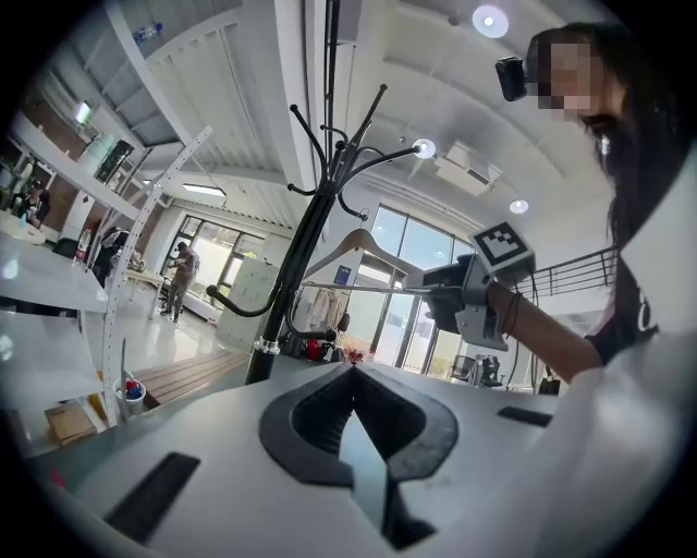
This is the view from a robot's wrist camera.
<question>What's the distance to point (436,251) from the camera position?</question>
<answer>438 centimeters.</answer>
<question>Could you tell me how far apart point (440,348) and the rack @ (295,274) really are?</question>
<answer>482 centimeters.</answer>
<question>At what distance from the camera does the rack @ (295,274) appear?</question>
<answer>32 centimeters.</answer>
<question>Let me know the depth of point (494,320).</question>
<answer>17 centimeters.</answer>
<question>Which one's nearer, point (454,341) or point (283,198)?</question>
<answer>Point (283,198).</answer>
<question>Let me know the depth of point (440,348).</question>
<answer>396 centimeters.</answer>
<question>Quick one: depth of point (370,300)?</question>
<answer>400 centimeters.</answer>
